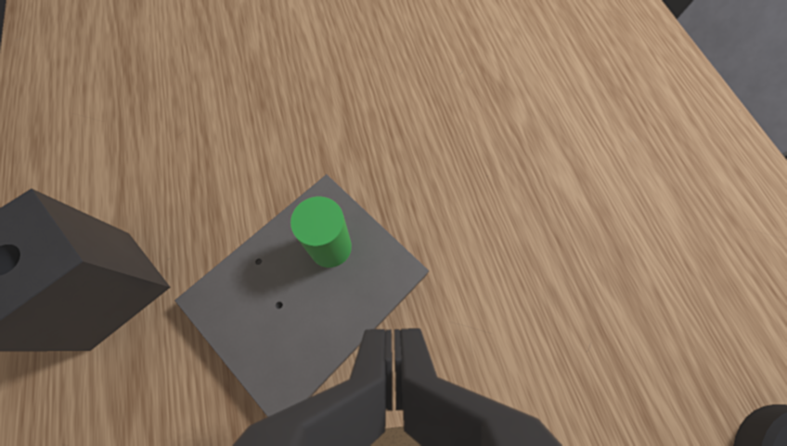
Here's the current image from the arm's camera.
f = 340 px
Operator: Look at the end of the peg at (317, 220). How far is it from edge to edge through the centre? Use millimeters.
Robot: 29 millimeters
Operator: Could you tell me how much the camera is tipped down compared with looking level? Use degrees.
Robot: 70 deg
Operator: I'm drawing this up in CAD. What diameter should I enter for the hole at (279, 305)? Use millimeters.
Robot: 5 millimeters
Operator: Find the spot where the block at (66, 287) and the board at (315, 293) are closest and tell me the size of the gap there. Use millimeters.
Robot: 18 millimeters
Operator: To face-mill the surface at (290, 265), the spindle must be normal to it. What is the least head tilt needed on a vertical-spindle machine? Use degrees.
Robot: 0 deg
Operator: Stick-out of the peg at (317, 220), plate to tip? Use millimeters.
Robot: 53 millimeters
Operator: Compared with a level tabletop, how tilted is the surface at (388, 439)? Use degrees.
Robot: 68 deg
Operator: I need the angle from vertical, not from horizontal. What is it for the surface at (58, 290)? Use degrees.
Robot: 0 deg
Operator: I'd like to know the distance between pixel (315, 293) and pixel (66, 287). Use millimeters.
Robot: 129 millimeters
